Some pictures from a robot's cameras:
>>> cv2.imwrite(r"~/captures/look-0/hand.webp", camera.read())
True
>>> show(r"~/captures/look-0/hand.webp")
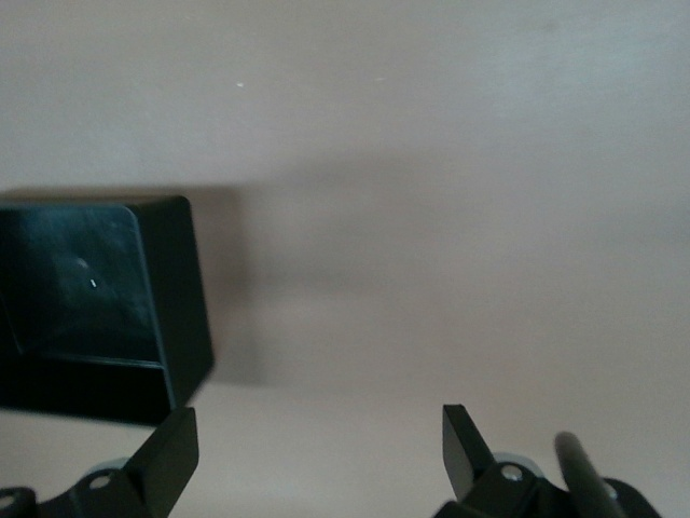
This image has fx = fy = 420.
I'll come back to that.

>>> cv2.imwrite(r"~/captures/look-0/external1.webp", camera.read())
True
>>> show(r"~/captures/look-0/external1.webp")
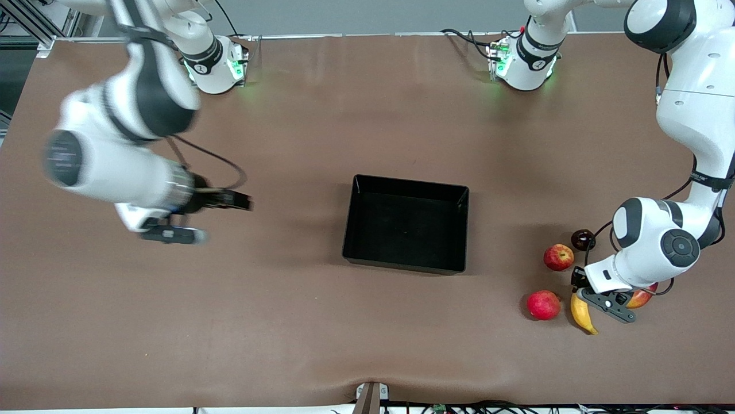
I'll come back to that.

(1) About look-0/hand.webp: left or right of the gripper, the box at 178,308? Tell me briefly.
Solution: Left, I think.
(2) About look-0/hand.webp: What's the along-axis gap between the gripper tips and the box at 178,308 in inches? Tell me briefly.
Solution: Estimated 10.4 inches.
